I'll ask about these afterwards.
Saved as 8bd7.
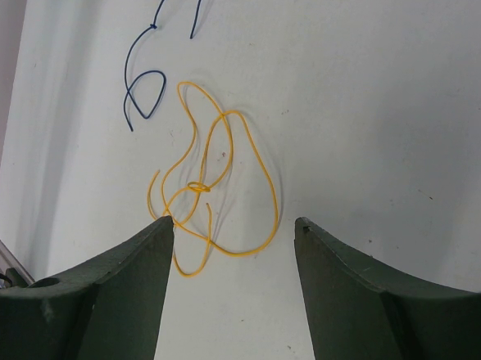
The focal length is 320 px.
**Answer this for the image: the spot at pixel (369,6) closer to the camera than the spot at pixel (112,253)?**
nope

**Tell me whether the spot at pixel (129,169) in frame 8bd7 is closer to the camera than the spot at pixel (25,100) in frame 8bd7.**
yep

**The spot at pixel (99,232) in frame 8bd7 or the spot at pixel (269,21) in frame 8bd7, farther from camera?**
the spot at pixel (99,232) in frame 8bd7

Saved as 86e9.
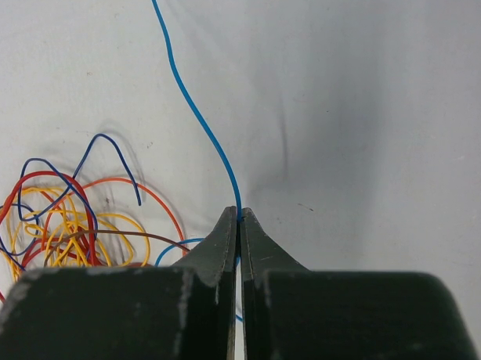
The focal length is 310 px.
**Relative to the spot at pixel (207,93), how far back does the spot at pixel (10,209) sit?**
4.6 in

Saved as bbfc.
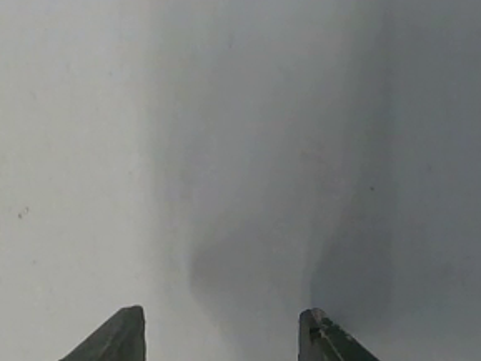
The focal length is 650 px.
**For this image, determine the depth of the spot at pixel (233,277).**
6.2 in

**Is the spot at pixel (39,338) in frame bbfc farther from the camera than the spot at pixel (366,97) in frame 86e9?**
yep

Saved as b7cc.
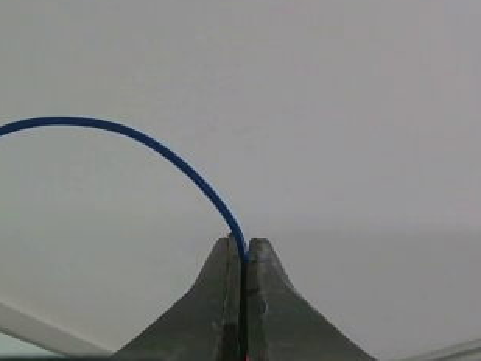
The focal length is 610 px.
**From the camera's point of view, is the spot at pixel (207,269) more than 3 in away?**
yep

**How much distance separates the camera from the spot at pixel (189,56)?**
12.6 in

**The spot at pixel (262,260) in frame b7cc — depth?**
5.0 in

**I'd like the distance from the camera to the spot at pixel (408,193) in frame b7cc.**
19.1 in

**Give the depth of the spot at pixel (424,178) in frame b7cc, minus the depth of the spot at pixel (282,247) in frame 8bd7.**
9.9 in

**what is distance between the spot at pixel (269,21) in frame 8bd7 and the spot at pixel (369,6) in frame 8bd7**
2.9 in

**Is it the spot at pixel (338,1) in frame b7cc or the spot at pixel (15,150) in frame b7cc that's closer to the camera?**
the spot at pixel (338,1) in frame b7cc

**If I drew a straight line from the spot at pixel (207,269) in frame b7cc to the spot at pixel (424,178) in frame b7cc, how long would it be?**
14.8 in

